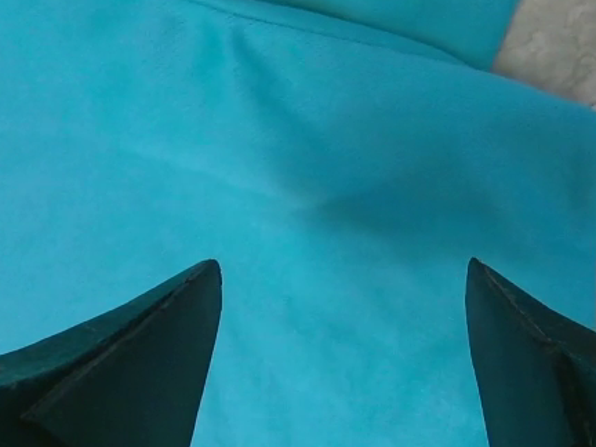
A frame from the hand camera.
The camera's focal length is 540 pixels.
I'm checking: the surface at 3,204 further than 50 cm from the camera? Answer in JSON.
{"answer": false}

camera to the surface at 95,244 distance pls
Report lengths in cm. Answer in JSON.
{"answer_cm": 22.5}

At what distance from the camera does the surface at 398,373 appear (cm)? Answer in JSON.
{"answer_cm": 21.7}

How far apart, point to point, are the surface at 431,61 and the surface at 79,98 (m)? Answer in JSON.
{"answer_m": 0.127}

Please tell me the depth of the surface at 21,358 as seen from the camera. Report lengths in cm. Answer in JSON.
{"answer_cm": 8.9}

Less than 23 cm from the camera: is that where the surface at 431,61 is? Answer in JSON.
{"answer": true}

